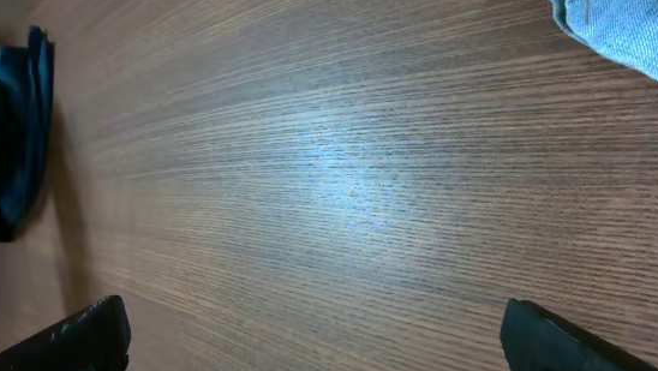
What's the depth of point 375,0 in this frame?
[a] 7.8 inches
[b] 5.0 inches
[a]
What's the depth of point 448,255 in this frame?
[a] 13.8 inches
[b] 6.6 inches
[b]
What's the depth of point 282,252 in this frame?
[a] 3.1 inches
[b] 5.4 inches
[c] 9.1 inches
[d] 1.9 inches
[c]
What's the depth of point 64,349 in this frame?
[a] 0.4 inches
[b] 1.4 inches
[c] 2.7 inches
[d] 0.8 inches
[c]
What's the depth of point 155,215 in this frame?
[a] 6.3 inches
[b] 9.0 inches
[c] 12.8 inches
[c]
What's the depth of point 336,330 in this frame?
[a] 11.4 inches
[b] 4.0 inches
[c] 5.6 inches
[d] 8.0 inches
[d]
